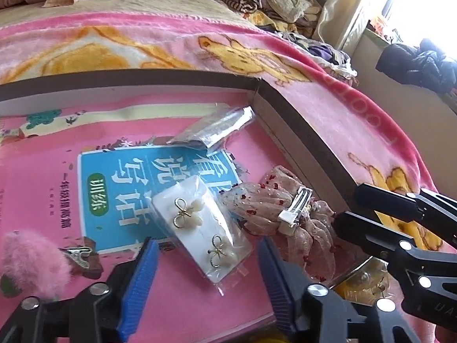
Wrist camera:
Q: Interpolating halfway from the earring card at pixel (x=203, y=231) toward the pink book, is the new point to the right or left of where you started?
A: left
Q: Would the fluffy pink clip be in the half of this photo touching the neighbouring image if the neighbour went on the right?
A: no
Q: In an upside-down mirrored copy of this picture, flipped only top to bottom, which half holds the fluffy pink clip: left or right?
A: left
Q: To make the pink book's bounding box enclose the earring card at pixel (x=203, y=231) as well, do you extend it on the right or left side?
A: right
